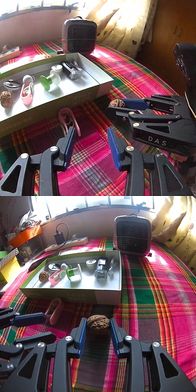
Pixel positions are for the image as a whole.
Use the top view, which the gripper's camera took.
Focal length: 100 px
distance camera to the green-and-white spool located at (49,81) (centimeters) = 17.5
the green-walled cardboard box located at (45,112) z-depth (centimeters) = 13.2
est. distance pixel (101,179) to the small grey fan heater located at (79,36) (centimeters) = 35.8
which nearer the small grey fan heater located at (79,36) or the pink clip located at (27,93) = pink clip
